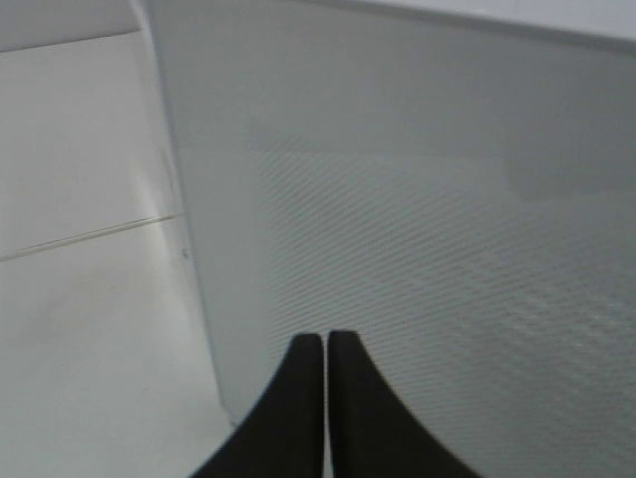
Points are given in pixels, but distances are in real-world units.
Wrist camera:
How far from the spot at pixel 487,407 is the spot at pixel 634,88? 4.5 inches.
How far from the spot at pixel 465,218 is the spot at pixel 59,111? 27.2 inches.
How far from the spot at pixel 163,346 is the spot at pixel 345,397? 12.8 inches.
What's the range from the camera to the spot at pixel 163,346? 15.4 inches.
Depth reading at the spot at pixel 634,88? 4.4 inches.
